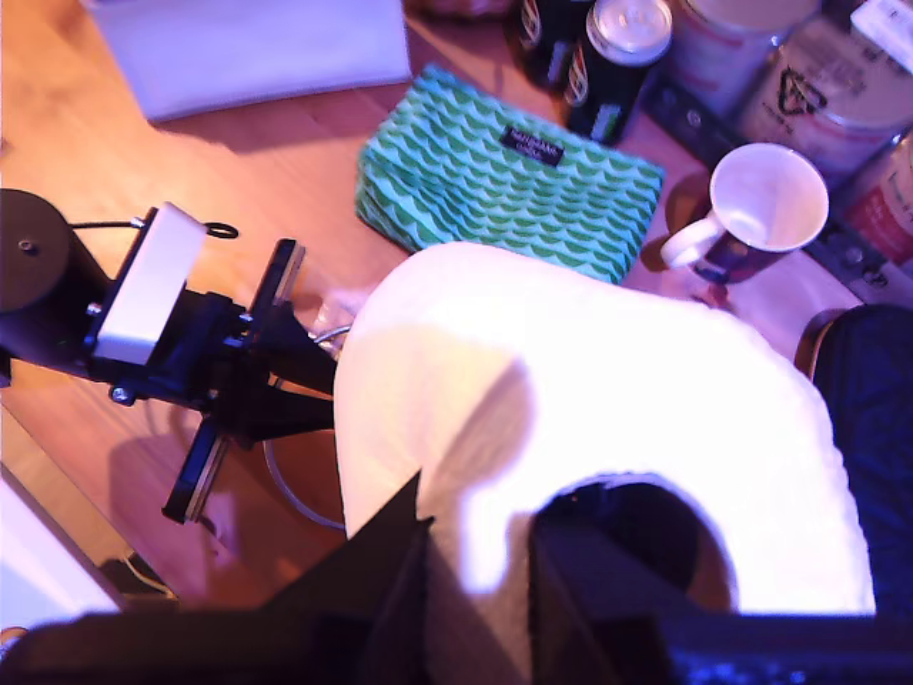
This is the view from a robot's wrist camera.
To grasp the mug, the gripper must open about 7 cm.
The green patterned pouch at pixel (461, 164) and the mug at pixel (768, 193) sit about 23 cm from each other.
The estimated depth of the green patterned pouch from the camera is 52 cm.
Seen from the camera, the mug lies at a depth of 46 cm.
